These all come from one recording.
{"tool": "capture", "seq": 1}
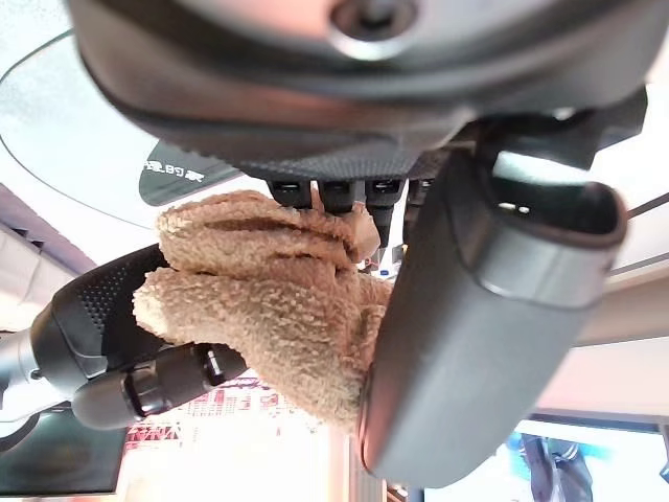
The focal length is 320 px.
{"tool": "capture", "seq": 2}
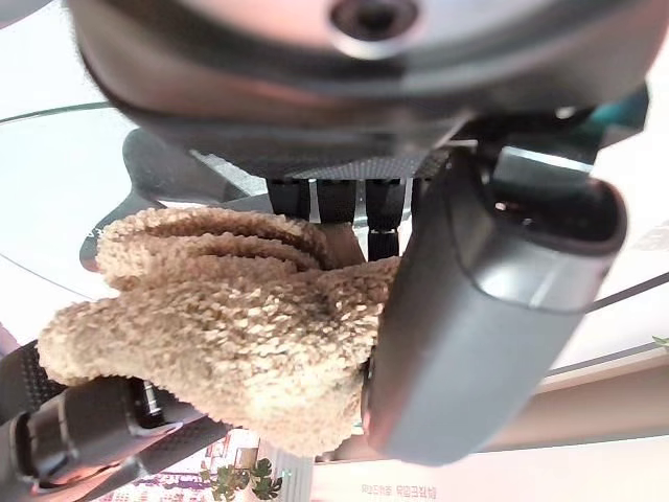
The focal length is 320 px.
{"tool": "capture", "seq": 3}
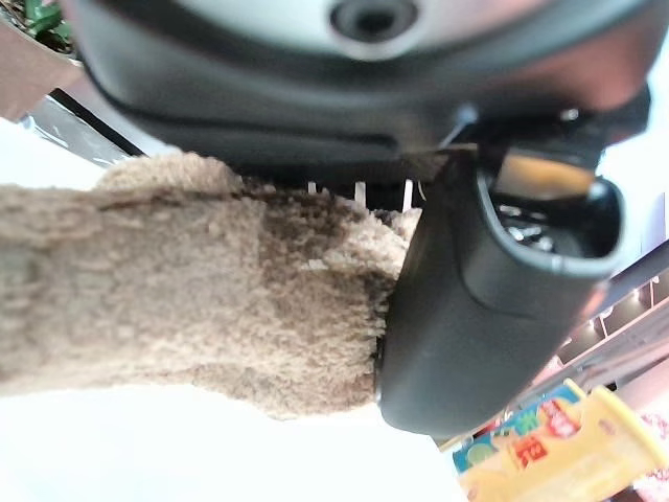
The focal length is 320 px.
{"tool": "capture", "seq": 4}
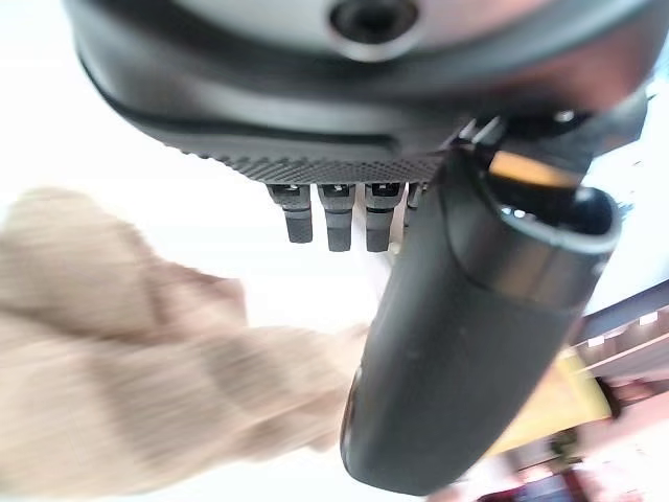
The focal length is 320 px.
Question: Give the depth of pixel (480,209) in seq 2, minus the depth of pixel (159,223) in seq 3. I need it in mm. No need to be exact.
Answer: -22

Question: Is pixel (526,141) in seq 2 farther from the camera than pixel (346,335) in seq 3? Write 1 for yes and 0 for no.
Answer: 0

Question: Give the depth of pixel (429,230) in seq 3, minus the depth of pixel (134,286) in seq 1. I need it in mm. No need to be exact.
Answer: -131

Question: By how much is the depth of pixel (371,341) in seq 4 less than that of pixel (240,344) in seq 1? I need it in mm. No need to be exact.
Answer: 39

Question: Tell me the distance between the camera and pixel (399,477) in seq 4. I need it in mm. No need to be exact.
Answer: 93

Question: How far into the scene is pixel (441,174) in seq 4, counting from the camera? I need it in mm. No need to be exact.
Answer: 61

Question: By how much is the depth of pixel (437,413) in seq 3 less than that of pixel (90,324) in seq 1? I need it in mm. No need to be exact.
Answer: 112

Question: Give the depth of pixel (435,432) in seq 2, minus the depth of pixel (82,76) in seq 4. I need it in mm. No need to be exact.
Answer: -97

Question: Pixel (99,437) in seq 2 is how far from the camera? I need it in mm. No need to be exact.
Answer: 98

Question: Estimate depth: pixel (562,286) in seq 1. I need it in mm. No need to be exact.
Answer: 53

